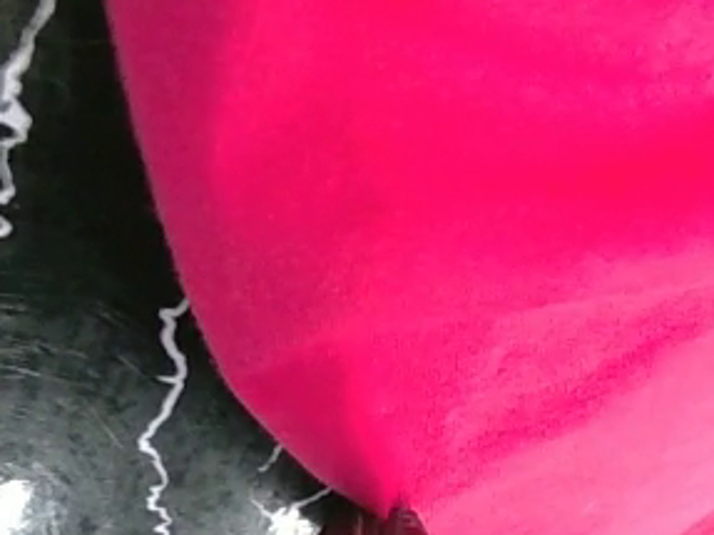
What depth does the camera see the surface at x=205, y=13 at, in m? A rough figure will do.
0.10 m.

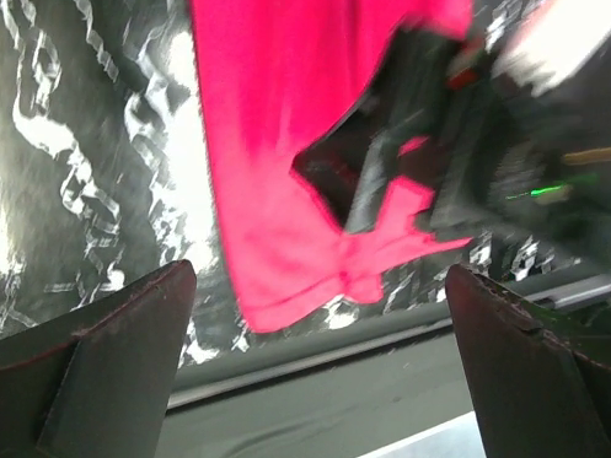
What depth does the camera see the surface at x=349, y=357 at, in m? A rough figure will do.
0.43 m.

